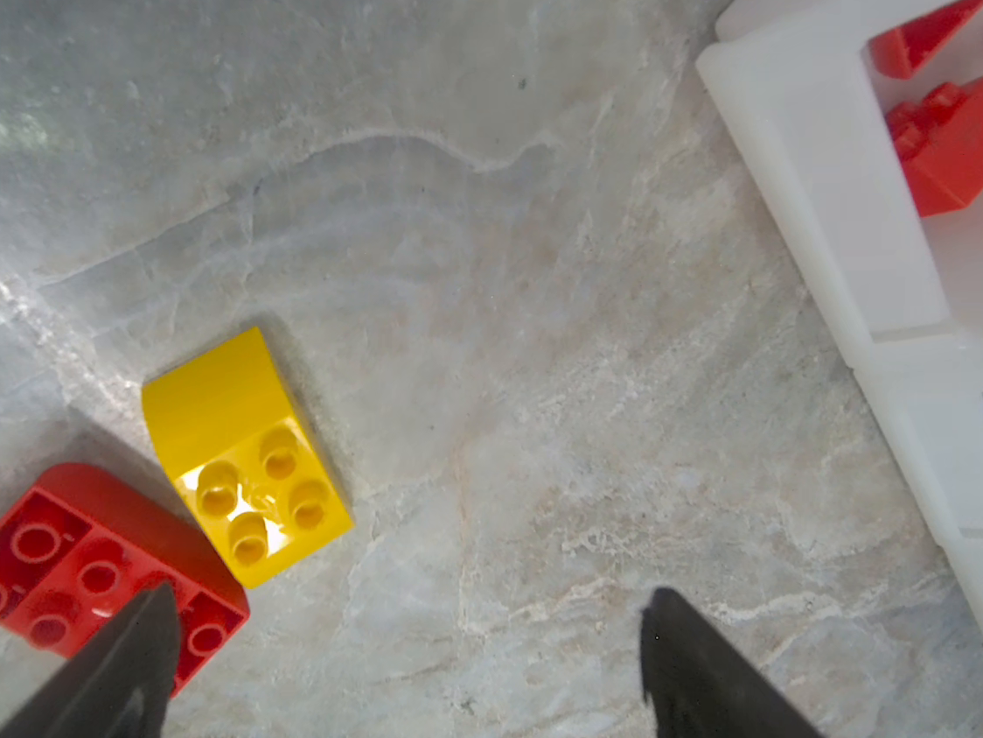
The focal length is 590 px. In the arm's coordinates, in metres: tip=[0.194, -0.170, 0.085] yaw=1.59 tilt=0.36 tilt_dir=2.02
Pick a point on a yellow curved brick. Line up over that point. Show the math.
Yellow curved brick: at (244, 454)
Where the gripper would land: (310, 391)
Gap right in the picture ≈ -0.020 m
Gap up in the picture ≈ -0.003 m
Picture right, in the arm's axes = (cos(yaw), sin(yaw)) = (cos(1.59), sin(1.59)) = (-0.019, 1.000)
Picture up, in the arm's axes = (-sin(yaw), cos(yaw)) = (-1.000, -0.019)
Move = gap right * picture right + gap up * picture up = -0.020 * (-0.019, 1.000) + (-0.003) * (-1.000, -0.019) = (0.003, -0.020) m
New position = tip + move = (0.194, -0.170) + (0.003, -0.020) = (0.197, -0.190) m
Distance to move = sqrt(0.003^2 + (-0.020)^2) = 0.02022 m
Lined up before moving (within 0.02 m)? 0.02022 >= 0.02, so no
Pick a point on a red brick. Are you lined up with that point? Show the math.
Red brick: at (53, 556)
Where the gripper would land: (310, 391)
Gap right in the picture ≈ -0.063 m
Gap up in the picture ≈ -0.020 m
Picture right, in the arm's axes = (cos(yaw), sin(yaw)) = (cos(1.59), sin(1.59)) = (-0.019, 1.000)
Picture up, in the arm's axes = (-sin(yaw), cos(yaw)) = (-1.000, -0.019)
Move = gap right * picture right + gap up * picture up = -0.063 * (-0.019, 1.000) + (-0.020) * (-1.000, -0.019) = (0.021, -0.063) m
New position = tip + move = (0.194, -0.170) + (0.021, -0.063) = (0.215, -0.233) m
Distance to move = sqrt(0.021^2 + (-0.063)^2) = 0.066 m
Lined up (within 0.02 m)? 0.066 >= 0.02, so no
